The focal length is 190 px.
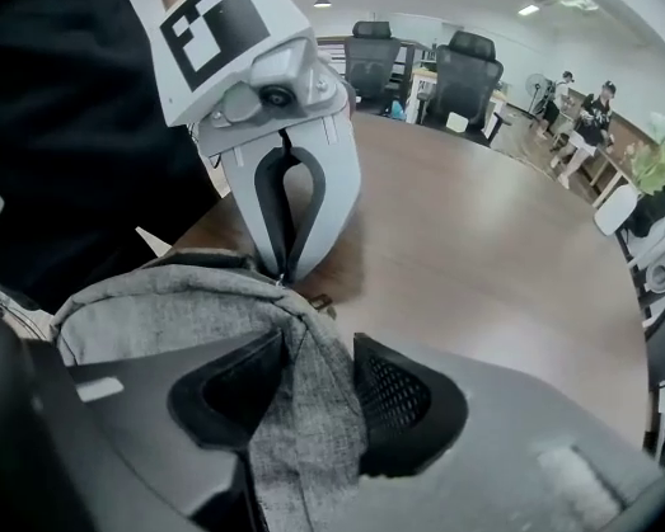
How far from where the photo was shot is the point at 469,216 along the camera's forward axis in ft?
0.71

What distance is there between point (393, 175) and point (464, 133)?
1411 mm

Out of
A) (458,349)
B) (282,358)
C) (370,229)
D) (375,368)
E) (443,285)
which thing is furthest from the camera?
(370,229)

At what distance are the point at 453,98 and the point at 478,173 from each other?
1.45 meters

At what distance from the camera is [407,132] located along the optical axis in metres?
0.34

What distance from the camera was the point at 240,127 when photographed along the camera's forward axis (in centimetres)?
9.0

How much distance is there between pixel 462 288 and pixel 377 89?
1.92m

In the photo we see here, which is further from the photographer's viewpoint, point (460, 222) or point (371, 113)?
point (371, 113)

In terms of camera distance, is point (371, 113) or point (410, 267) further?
point (371, 113)

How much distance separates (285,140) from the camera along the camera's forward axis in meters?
0.10

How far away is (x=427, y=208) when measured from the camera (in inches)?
8.81

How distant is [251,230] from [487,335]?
218 millimetres

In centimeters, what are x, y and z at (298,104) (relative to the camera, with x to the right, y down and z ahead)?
(-1.6, -8.0, 7.5)

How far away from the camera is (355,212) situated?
0.723ft

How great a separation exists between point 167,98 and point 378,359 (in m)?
0.17

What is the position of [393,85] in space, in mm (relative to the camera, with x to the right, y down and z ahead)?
(568, -1532, 1206)

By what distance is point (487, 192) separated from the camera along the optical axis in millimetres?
245

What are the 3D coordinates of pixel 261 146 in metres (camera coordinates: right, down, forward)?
(-0.043, -0.072, 0.098)

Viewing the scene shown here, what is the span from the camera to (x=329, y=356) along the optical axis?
0.343ft

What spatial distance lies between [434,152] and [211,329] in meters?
0.41

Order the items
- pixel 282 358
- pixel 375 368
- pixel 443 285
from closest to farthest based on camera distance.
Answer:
pixel 375 368 < pixel 282 358 < pixel 443 285

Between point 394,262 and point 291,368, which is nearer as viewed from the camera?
point 291,368

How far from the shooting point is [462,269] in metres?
0.18
